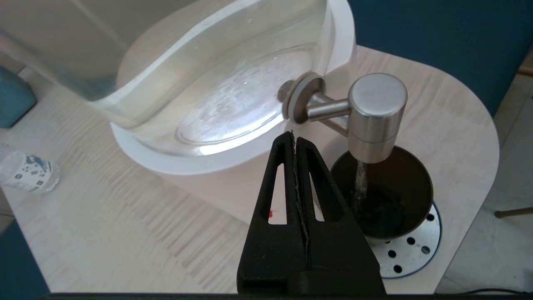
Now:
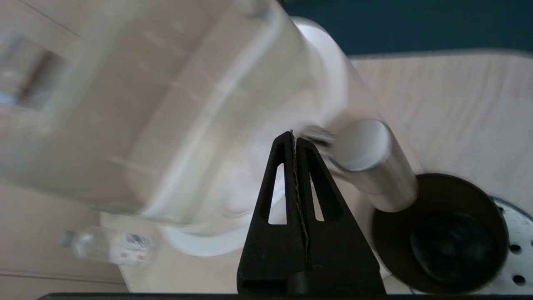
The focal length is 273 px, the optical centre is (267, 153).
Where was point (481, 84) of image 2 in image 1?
[420, 90]
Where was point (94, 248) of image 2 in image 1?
out of view
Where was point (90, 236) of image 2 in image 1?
out of view
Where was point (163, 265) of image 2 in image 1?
[68, 195]
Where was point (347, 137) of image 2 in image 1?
[366, 83]
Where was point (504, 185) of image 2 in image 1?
hidden
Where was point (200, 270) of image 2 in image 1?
[115, 205]
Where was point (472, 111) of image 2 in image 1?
[408, 111]
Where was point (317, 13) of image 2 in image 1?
out of view
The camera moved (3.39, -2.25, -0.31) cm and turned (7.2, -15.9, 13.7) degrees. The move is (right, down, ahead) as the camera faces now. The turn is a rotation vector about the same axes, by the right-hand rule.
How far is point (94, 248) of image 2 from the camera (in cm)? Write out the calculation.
Same point in image 1: out of view, so can't triangulate
Depth ≈ 57.0 cm
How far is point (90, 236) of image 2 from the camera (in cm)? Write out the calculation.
Same point in image 1: out of view, so can't triangulate
Depth ≈ 56.8 cm
